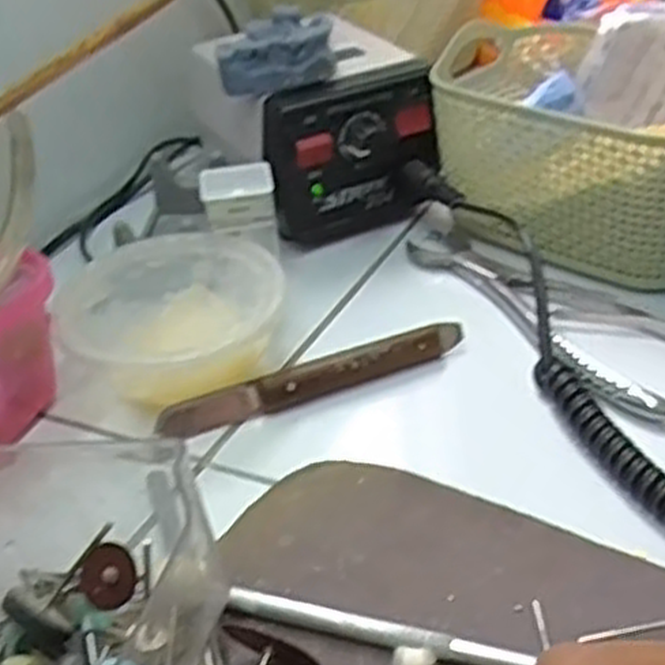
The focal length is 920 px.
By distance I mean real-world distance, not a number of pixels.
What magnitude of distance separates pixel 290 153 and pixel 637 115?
197mm

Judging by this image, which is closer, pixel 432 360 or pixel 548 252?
pixel 432 360

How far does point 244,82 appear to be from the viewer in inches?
19.48

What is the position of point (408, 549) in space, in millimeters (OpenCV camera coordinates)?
(28, 81, 333)

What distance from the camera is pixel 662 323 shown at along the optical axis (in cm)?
43.5

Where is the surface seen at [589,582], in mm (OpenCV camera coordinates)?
(90, 88, 312)

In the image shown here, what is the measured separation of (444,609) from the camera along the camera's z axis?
30.7cm

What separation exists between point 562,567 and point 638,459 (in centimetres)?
5.9

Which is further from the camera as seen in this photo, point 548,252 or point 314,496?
point 548,252

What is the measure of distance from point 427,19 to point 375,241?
23.5cm

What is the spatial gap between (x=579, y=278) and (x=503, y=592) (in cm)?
21.5

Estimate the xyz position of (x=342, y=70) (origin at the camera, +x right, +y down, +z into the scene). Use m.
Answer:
(0.006, -0.138, 0.529)

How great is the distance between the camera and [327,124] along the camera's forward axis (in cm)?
50.2

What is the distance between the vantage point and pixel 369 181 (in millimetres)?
525

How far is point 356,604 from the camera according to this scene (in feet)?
1.010

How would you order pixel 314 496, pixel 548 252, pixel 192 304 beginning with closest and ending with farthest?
1. pixel 314 496
2. pixel 192 304
3. pixel 548 252

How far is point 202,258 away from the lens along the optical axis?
0.464 m

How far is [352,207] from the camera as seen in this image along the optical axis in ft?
1.775

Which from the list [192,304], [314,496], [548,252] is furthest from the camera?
[548,252]

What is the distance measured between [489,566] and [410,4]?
1.637 ft

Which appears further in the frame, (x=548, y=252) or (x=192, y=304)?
(x=548, y=252)

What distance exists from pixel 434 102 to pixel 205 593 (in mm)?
312

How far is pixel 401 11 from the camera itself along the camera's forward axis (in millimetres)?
714
